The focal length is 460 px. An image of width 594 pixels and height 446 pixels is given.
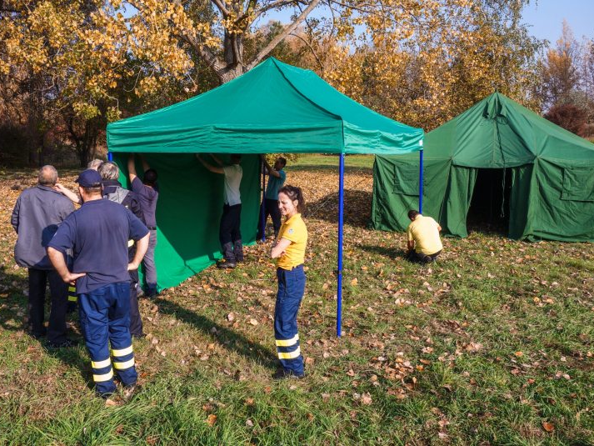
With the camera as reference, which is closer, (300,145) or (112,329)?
(112,329)

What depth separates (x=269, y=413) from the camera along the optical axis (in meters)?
3.73

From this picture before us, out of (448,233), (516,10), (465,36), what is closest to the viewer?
(448,233)

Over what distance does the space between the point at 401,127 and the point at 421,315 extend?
286 cm

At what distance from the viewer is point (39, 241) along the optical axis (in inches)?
188

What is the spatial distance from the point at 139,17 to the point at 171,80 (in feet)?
10.9

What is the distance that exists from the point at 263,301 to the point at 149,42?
316 inches

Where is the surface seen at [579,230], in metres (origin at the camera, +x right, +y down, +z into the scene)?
(5.97, 0.16, 9.64)

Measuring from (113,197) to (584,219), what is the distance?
9.29m

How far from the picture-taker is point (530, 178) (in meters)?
9.72

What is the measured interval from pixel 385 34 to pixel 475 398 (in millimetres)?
12438

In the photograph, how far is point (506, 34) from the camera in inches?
794

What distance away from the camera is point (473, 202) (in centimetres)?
1318

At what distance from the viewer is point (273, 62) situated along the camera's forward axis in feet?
22.8

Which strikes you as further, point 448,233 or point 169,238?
point 448,233

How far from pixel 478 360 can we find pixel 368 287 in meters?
2.45

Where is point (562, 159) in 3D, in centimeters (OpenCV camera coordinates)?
(564, -134, 969)

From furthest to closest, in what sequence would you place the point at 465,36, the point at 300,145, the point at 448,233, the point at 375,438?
1. the point at 465,36
2. the point at 448,233
3. the point at 300,145
4. the point at 375,438

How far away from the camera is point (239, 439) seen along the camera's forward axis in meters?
3.44

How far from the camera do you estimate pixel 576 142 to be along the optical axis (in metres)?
10.3

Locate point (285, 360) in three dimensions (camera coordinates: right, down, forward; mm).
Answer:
(-109, 1273, 4223)

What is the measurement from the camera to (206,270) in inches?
304
